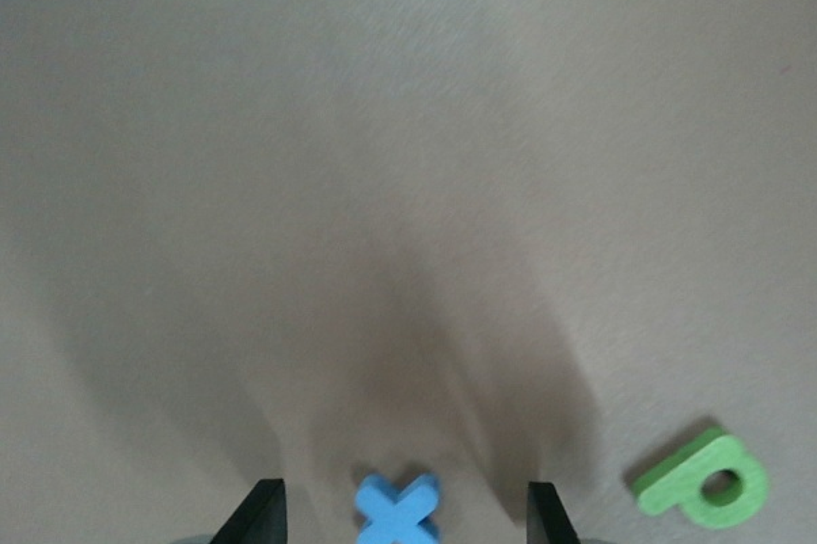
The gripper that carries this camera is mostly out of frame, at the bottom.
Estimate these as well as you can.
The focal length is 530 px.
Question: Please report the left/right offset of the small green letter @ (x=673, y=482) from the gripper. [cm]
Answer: right: 7.6

